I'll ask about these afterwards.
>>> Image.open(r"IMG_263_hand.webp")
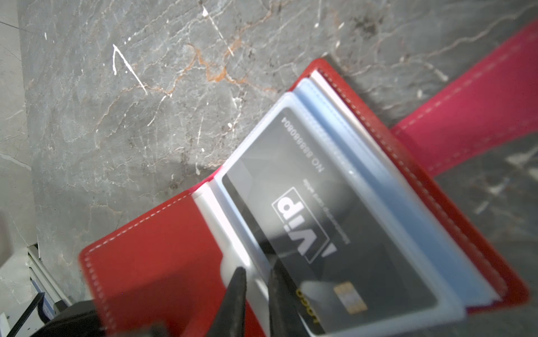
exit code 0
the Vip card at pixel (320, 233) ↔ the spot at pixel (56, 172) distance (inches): 16
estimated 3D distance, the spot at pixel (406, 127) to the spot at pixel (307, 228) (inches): 2
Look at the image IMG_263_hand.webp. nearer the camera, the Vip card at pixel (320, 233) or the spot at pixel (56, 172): Vip card at pixel (320, 233)
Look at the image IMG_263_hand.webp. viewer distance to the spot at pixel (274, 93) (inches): 4
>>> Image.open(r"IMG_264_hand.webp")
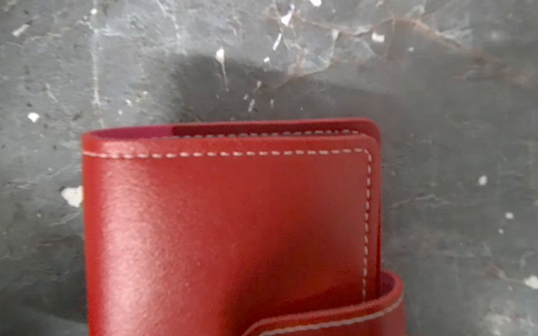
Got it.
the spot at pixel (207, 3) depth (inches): 5
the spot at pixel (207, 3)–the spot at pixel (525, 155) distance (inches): 4
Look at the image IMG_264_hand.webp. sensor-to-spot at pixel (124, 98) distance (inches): 5
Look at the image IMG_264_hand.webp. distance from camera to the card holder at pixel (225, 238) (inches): 4
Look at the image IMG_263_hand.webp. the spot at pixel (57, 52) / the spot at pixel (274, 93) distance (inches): 13
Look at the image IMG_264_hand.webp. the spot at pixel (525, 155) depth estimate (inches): 4
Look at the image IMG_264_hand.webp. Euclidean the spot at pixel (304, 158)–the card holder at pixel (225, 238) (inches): 1
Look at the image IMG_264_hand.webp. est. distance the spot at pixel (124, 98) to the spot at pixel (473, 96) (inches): 4
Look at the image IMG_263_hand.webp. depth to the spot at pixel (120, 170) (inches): 7
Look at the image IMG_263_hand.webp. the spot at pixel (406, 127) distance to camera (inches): 3
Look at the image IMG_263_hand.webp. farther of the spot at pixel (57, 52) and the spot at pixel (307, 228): spot at pixel (57, 52)
